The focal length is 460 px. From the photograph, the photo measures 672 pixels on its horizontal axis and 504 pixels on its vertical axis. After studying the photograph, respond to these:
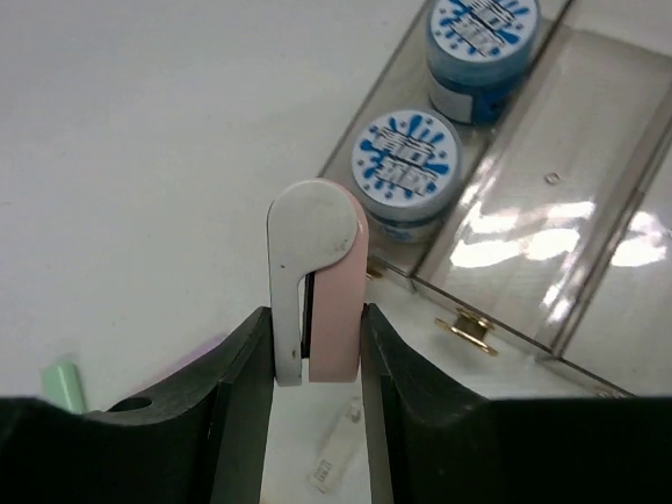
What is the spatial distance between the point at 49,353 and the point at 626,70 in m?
0.47

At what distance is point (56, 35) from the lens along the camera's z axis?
447 mm

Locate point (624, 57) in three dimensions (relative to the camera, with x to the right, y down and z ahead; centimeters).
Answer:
(19.9, -13.4, 31.4)

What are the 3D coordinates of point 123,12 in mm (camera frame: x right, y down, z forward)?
(-203, -229, 435)

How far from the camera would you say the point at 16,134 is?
42.5cm

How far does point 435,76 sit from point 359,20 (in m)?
0.12

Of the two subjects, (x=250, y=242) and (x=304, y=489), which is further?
(x=250, y=242)

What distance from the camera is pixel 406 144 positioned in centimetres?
25.7

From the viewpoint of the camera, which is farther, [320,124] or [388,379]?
[320,124]

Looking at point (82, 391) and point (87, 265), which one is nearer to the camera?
point (82, 391)

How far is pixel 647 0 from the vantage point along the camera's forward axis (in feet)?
1.05

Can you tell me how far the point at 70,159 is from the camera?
403mm

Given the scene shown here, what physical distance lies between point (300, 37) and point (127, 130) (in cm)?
16.9

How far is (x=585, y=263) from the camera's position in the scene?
0.944ft

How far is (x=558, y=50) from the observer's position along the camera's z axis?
0.33 metres

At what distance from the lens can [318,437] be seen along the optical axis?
29.9cm

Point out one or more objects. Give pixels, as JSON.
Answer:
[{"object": "clear tray", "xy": [565, 206]}]

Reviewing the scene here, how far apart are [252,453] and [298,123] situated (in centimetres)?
30.6
